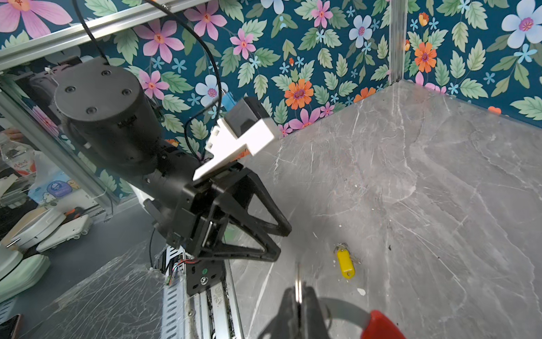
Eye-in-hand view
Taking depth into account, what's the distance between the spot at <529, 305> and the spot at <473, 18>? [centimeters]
They're about 59.6 centimeters apart.
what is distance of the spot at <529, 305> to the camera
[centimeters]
Its depth is about 26.3 centimeters.
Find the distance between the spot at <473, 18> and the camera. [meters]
Around 0.511 meters.
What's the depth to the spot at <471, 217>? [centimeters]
Roughly 36.4 centimeters from the viewpoint.
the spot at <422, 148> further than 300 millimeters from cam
yes
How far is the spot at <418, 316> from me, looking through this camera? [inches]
Close to 11.8 inches.
